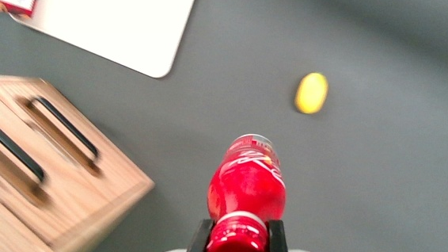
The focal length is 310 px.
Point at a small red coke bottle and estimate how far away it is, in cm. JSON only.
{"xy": [247, 186], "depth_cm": 17.1}
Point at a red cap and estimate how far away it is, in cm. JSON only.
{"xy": [238, 246], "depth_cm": 12.3}
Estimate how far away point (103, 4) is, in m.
0.640
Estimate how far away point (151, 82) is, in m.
0.663
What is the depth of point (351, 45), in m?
0.633
